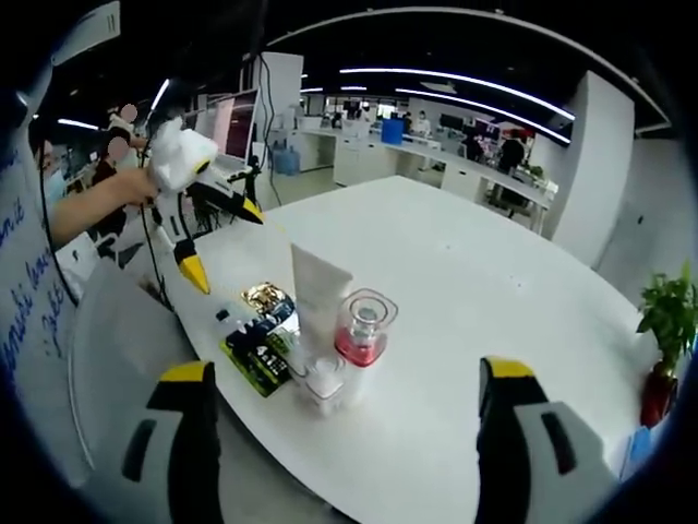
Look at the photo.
Query: From the camera, how far is the gold sachet at x=265, y=295 (metres)? Just the number.
Result: 0.378
Query: Give me the depth of the surface at x=364, y=403. (Unit: metres) Just the number.
Result: 0.242
Query: Which has the larger depth value, the white tube at x=320, y=293 or the green-and-black packet at x=257, y=347?
Result: green-and-black packet
Query: Depth of the surface at x=311, y=95 from the viewer (metres)? Just the number.
Result: 4.637
